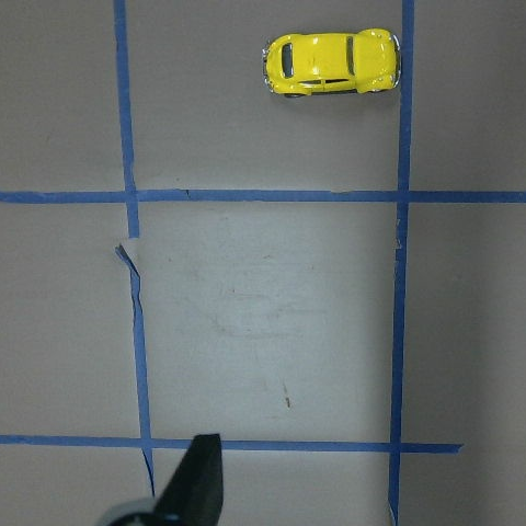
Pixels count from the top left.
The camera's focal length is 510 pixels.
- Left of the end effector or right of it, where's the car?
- left
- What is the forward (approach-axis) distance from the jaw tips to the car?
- approx. 0.263 meters
